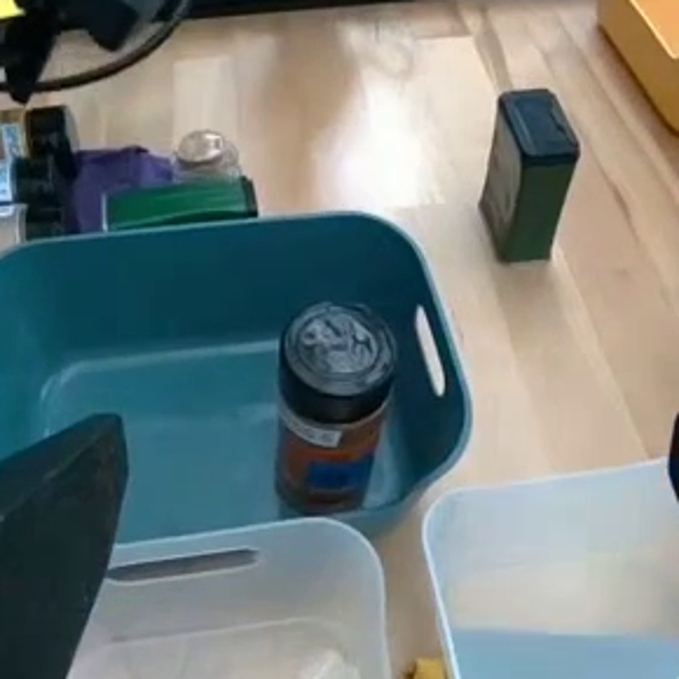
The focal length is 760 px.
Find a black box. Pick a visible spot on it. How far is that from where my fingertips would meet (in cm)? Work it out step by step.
Where the fingertips would meet: at (396, 458), depth ~ 10.9 cm
Black box: at (535, 139), depth ~ 40.5 cm
Forward = object depth - fingertip depth = 40.5 - 10.9 = 29.6 cm
Right of the fingertips ~ 10.3 cm
Down from the fingertips ~ -12.0 cm
Straight-line distance = sqrt(forward**2 + right**2 + down**2) = sqrt(29.6**2 + 10.3**2 + (-12.0)**2) = 33.6 cm
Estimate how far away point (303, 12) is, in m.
0.643
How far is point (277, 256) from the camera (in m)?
0.378
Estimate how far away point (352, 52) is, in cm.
60.3
